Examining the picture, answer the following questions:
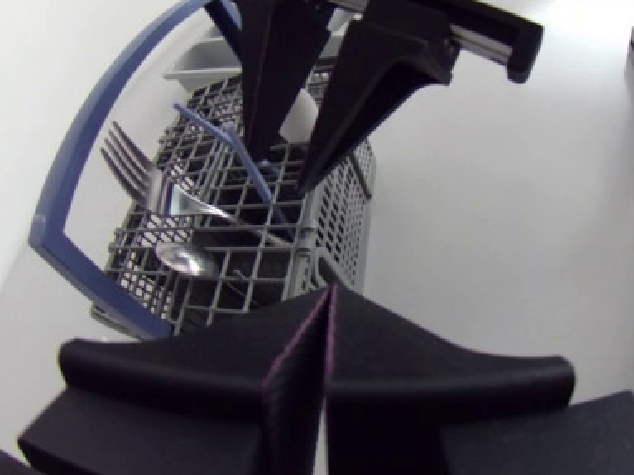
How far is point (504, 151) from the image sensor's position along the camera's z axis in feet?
1.000

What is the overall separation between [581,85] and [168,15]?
397 millimetres

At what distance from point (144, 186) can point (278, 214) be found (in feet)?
0.234

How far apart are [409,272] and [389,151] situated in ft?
0.425

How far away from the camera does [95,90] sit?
14.5 centimetres

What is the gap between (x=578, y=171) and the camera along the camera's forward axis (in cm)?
26.6

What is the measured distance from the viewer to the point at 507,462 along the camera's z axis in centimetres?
3.4

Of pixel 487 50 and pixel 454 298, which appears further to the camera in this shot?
pixel 454 298

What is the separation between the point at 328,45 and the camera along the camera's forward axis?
441 mm

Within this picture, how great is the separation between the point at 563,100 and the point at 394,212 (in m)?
0.219

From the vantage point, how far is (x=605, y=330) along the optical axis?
20.2cm

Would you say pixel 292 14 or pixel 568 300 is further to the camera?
pixel 568 300

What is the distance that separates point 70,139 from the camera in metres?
0.134

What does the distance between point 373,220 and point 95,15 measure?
71.1 cm

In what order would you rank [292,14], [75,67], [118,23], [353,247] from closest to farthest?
1. [292,14]
2. [353,247]
3. [75,67]
4. [118,23]

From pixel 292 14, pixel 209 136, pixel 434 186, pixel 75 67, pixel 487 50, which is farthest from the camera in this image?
pixel 75 67

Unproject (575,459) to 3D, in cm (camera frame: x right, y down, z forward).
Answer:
(3.0, 2.8, 3.1)

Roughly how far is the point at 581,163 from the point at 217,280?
1.009 feet

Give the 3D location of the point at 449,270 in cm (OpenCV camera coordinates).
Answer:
(10.0, 2.7, 27.3)

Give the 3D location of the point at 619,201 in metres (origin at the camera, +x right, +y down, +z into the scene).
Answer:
(0.251, -0.023, 0.237)

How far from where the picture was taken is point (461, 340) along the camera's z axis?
244 millimetres

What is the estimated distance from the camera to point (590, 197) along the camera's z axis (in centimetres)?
25.1

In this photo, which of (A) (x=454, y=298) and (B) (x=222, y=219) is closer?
(B) (x=222, y=219)
